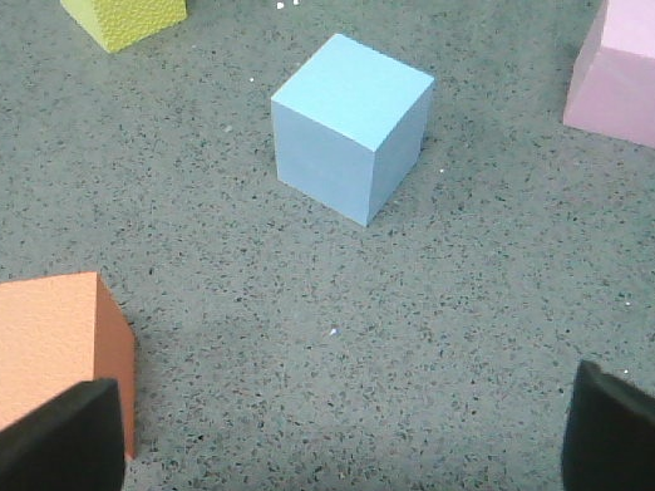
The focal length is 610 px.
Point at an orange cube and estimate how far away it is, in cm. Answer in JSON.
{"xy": [20, 339], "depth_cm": 22.7}
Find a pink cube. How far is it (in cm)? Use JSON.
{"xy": [648, 62], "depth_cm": 32.7}
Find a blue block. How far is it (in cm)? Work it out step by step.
Pixel: (351, 109)
Edges: (308, 194), (384, 55)
Span in pixels = sqrt((384 - 308)**2 + (194 - 55)**2) = 158 px
Physical span ~ 8.2 cm
Distance = focal length * physical span / span in pixels = 610 * 8.2 / 158 = 31.7 cm
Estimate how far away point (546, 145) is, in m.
0.370
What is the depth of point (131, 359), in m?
0.282
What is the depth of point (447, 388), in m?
0.288
